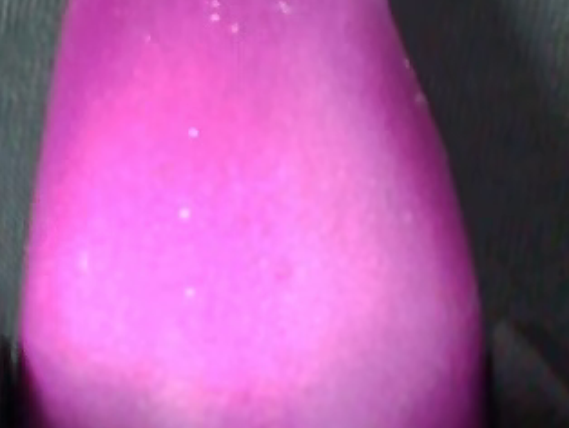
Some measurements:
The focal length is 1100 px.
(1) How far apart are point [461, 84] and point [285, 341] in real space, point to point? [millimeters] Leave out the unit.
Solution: 142
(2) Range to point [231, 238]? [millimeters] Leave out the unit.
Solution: 96
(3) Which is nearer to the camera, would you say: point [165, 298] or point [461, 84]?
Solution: point [165, 298]
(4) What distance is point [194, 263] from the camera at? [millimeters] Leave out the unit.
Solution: 96
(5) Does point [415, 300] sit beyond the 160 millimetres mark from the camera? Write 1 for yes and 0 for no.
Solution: 0
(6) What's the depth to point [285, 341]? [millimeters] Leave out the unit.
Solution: 95
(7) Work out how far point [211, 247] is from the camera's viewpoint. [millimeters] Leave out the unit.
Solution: 96
